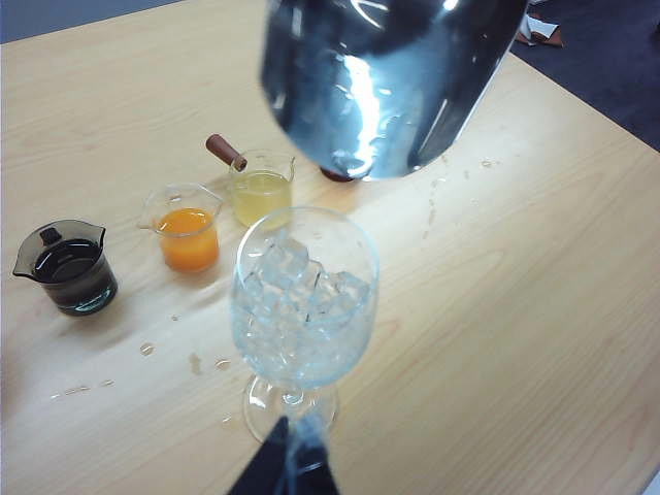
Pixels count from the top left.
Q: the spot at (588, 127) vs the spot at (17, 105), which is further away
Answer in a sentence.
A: The spot at (588, 127) lies farther out.
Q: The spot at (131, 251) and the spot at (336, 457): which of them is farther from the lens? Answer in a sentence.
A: I think the spot at (131, 251).
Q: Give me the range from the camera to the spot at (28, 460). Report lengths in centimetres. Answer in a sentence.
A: The camera is 32.5 cm from the spot at (28, 460).
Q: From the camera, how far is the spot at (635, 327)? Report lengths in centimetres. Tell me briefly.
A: 45.4 cm, roughly.
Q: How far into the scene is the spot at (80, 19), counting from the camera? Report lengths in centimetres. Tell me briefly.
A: Looks like 62.5 cm.
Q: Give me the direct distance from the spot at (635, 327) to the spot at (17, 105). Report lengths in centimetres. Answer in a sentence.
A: They're about 69.4 cm apart.
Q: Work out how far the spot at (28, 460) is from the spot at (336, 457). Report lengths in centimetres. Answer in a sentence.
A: It comes to 21.6 cm.
